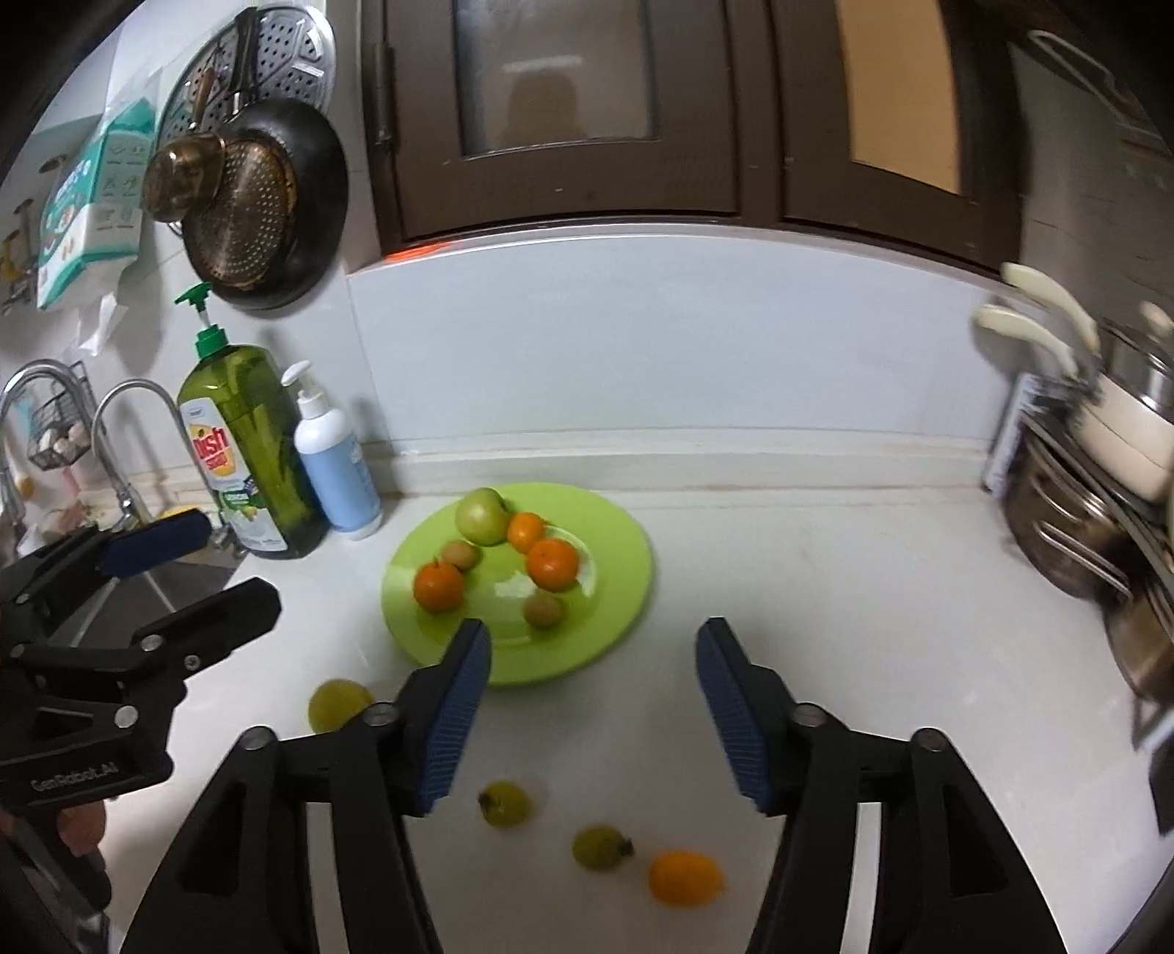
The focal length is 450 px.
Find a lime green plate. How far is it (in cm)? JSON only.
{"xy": [605, 601], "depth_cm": 33.2}
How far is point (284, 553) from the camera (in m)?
0.394
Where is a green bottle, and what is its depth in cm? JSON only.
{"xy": [238, 412], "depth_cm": 30.3}
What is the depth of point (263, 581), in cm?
11.1
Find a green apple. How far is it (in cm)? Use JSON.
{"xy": [483, 518], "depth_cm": 37.5}
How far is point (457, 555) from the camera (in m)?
0.362
